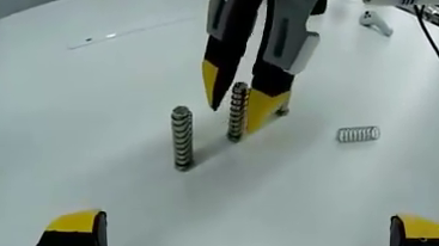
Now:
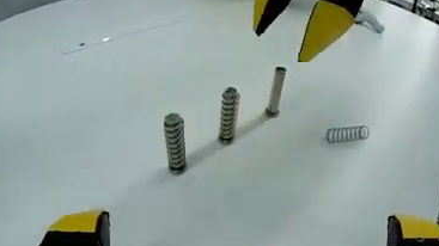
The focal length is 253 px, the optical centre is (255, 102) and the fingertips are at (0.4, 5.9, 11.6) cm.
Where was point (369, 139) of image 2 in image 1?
[380, 140]
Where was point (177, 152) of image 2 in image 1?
[184, 147]
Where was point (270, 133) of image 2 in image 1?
[279, 132]
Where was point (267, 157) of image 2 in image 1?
[276, 155]
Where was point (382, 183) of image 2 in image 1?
[392, 184]
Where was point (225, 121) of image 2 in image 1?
[234, 117]
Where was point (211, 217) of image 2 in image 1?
[217, 216]
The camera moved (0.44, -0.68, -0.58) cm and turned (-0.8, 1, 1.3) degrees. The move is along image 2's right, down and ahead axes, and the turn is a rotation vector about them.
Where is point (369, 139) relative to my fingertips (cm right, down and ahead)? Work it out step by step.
In image 1: (380, 140)
Lens distortion: too large to triangulate
Depth by eye ~ 28.0 cm
Right of the camera ~ 13.7 cm
Down from the camera ~ 4.5 cm
From the fingertips = (right, down, depth) - fingertips = (13.7, 4.5, 28.0) - (0.4, 5.9, 11.6) = (13.3, -1.4, 16.4) cm
Between the fingers? no
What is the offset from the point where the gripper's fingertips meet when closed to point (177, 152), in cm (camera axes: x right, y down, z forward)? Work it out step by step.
In image 1: (184, 147)
Lens distortion: small
With the camera's turn undone = (184, 147) rotated by (0.8, -1, -1.3) degrees = (180, 145)
Parallax in y = 145 - 152 = -7 px, too small to triangulate
Depth by eye ~ 19.5 cm
Right of the camera ~ -6.3 cm
Down from the camera ~ 4.0 cm
From the fingertips = (right, down, depth) - fingertips = (-6.3, 4.0, 19.5) - (0.4, 5.9, 11.6) = (-6.7, -1.9, 7.9) cm
Between the fingers? no
